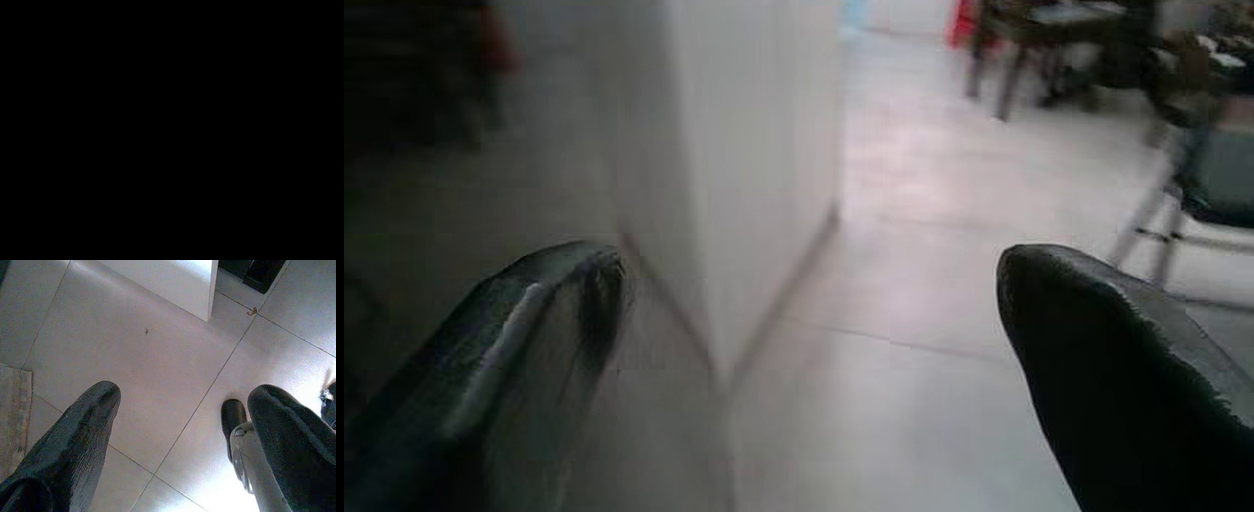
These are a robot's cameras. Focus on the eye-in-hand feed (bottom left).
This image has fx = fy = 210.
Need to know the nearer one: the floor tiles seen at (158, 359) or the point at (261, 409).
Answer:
point at (261, 409)
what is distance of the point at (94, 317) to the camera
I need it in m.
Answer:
0.680
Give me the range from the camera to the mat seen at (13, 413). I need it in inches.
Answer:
29.4
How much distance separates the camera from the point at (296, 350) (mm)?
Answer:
589
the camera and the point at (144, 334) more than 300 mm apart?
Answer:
Yes.
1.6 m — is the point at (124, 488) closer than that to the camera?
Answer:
Yes.
